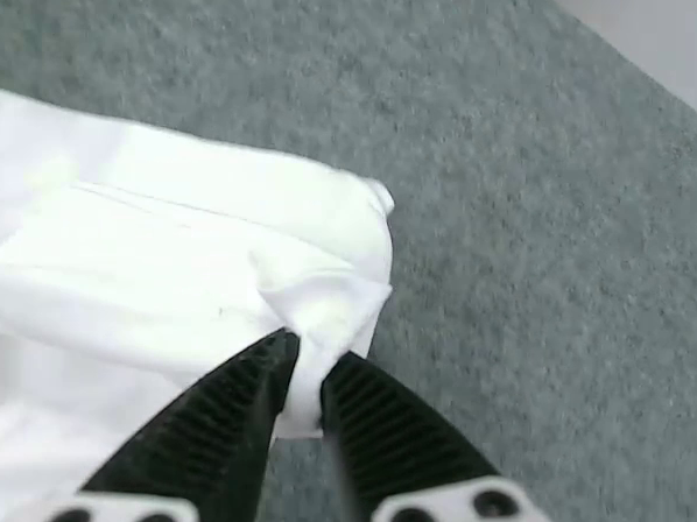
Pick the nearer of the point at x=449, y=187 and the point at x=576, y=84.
The point at x=449, y=187.
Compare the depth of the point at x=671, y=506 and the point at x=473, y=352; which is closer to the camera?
The point at x=473, y=352.
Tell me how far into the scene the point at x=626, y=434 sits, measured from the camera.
346 millimeters.
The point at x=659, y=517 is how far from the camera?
350 millimeters.
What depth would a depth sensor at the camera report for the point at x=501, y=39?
337 millimeters.
